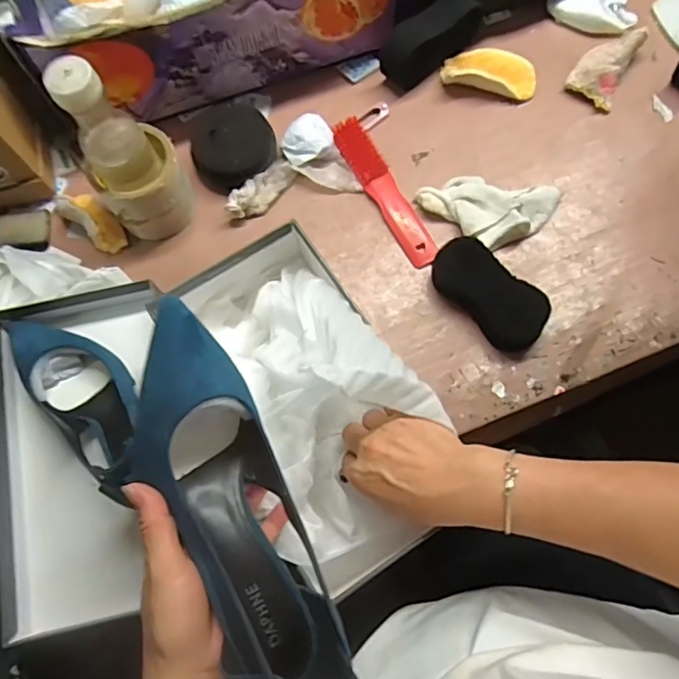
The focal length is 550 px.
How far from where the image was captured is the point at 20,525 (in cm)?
50.4

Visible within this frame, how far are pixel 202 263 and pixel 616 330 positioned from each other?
43.8cm

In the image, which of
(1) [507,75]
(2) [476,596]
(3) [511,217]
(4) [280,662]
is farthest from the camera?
(1) [507,75]

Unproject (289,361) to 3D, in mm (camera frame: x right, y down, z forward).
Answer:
(-40, 18, 442)

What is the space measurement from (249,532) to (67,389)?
283 millimetres

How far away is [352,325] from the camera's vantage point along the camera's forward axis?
447 millimetres

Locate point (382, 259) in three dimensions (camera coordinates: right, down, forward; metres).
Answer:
(0.047, -0.086, 0.589)

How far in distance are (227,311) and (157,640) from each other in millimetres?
313

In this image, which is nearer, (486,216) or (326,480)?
(326,480)

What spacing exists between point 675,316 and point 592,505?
0.30 m

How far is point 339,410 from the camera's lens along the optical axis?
0.47m

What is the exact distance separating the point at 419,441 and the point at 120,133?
395 mm

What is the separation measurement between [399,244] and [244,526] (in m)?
0.35

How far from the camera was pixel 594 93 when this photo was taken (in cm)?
62.3

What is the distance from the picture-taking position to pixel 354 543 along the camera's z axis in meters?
0.45

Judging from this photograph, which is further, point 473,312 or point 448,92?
point 448,92

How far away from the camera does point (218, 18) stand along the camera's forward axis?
0.55 meters

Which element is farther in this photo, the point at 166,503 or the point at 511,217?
the point at 511,217

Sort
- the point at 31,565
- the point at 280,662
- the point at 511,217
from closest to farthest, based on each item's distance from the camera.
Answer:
the point at 280,662, the point at 31,565, the point at 511,217

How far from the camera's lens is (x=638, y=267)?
0.57 meters

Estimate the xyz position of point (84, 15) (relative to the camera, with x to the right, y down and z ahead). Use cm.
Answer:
(-27.3, -34.7, 59.5)

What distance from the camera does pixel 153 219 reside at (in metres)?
0.57

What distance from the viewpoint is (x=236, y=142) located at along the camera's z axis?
589mm
